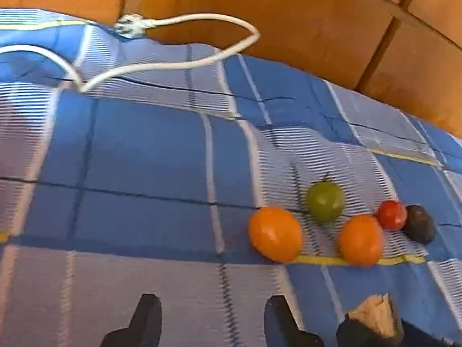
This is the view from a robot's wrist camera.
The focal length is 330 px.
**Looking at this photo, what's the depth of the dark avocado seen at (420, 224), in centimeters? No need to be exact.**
Around 27 cm

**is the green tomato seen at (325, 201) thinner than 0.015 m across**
No

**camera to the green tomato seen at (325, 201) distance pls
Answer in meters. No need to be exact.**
Around 0.25 m

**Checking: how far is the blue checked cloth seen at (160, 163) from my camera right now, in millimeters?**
Around 249 mm

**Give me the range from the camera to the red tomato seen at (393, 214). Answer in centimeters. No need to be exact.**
Around 27 cm

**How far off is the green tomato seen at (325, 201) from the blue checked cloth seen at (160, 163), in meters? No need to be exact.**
Around 0.13 m

